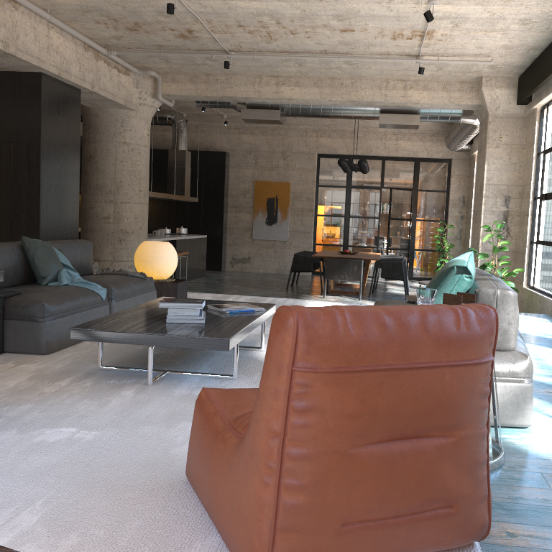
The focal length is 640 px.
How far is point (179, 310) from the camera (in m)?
3.919
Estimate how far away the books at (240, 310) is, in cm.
449.2
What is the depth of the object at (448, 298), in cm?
277.6
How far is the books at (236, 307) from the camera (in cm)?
449.1
